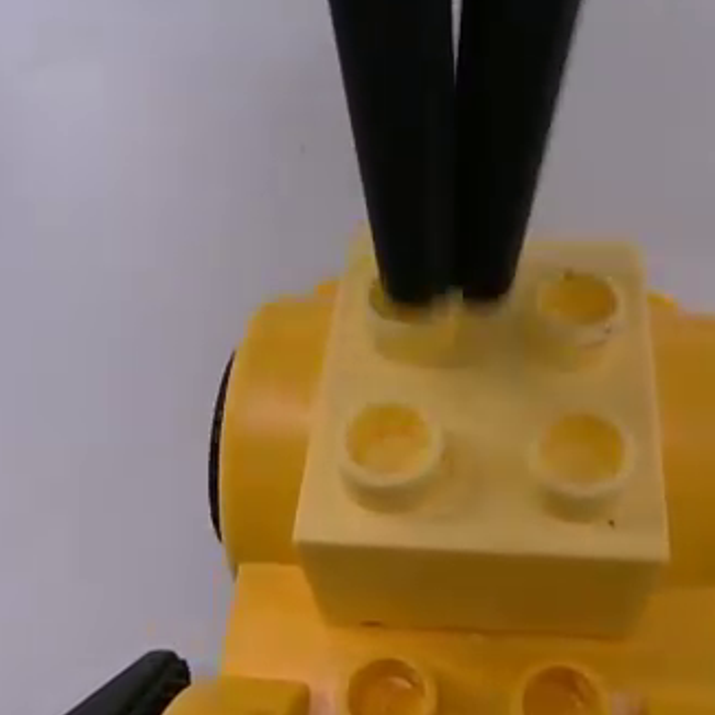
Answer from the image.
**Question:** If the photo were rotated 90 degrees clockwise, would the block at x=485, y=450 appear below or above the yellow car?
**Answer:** below

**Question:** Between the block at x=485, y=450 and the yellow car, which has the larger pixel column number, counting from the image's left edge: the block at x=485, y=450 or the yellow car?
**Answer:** the block

